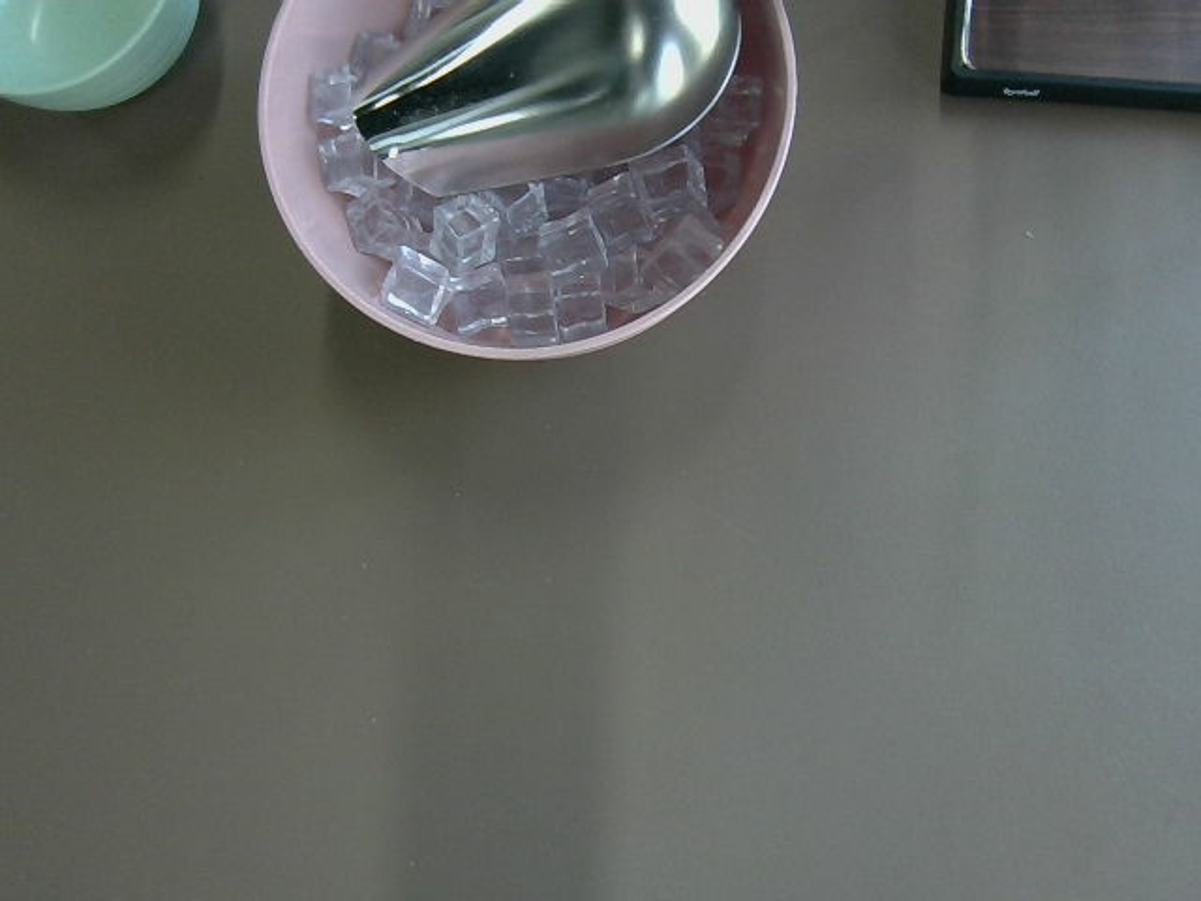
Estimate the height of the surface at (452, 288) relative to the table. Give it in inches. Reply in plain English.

Relative to the table, the height of the surface at (452, 288) is 2.1 inches.

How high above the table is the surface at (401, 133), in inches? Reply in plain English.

The surface at (401, 133) is 3.2 inches above the table.

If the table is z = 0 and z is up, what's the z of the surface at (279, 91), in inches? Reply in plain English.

Measured up from the table, the surface at (279, 91) is at 3.4 inches.

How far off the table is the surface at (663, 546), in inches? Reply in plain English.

Measured up from the table, the surface at (663, 546) is at 0.0 inches.

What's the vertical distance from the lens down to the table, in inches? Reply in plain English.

The lens's height over the table is 15.6 inches.

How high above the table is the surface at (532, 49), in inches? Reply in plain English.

The surface at (532, 49) is 3.7 inches above the table.

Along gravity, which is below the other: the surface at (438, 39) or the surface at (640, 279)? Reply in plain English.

The one that's lower is the surface at (640, 279).

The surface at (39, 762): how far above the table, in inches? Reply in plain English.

Relative to the table, the height of the surface at (39, 762) is 0.0 inches.

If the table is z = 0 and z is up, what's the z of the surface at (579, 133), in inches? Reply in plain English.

The surface at (579, 133) is 3.2 inches above the table.

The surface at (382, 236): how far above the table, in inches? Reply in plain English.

Relative to the table, the height of the surface at (382, 236) is 2.3 inches.

